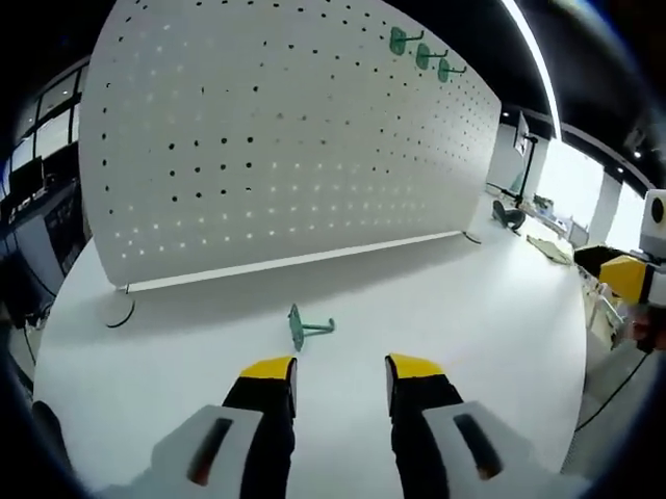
what's the gap in depth from the white perforated mounting plate seen at [281, 135] to the white table seen at [468, 301]
Give it in inches. Digits only. -> 3.0
what is distance of the green hook seen at [307, 327] to the camera
Give it in inches. Digits only. -> 7.6
For this image, determine the depth of the point at [176, 400]. Give it in inches. Digits only. -> 4.1
What is the distance between the camera and the point at [264, 297] (inches)? Digits only. -> 8.7
What's the range from the camera to the point at [512, 326] (inches)? Digits only. -> 8.9
Who's closer to the camera, the point at [227, 365] or the point at [349, 99]? -> point at [227, 365]
Can you tell me which is farther away, the point at [265, 324] or the point at [347, 390]? -> point at [265, 324]
Checking: how far is the white perforated mounting plate seen at [281, 135] from the white table seen at [468, 301] (inches)? Digits only. -> 12.3
